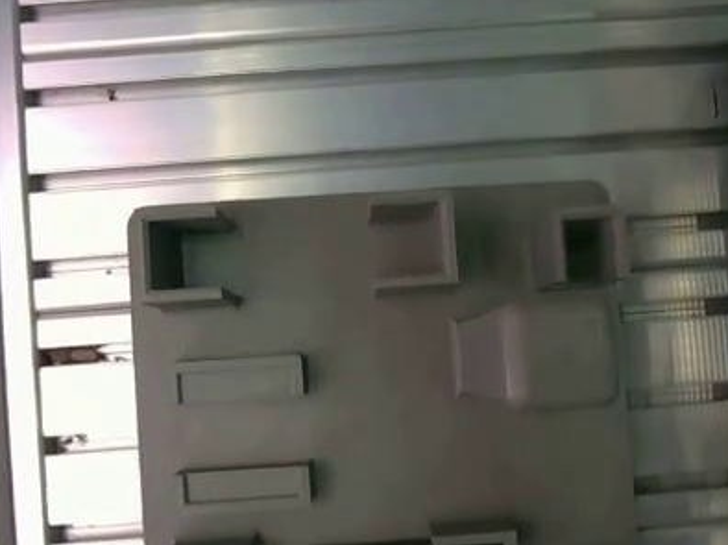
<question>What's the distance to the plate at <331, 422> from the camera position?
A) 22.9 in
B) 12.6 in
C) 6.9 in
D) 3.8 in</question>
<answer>B) 12.6 in</answer>
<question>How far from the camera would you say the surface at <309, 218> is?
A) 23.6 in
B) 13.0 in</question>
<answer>B) 13.0 in</answer>
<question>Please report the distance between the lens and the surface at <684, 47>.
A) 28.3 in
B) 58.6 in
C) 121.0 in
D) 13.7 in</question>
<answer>D) 13.7 in</answer>
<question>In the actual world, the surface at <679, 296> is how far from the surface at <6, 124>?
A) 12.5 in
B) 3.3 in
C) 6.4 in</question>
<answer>A) 12.5 in</answer>
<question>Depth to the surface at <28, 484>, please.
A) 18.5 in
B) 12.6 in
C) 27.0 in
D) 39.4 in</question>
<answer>B) 12.6 in</answer>
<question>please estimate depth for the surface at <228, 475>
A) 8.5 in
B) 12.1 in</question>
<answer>B) 12.1 in</answer>
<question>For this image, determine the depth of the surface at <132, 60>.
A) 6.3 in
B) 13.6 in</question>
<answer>B) 13.6 in</answer>
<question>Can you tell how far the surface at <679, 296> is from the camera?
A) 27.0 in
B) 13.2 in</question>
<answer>B) 13.2 in</answer>
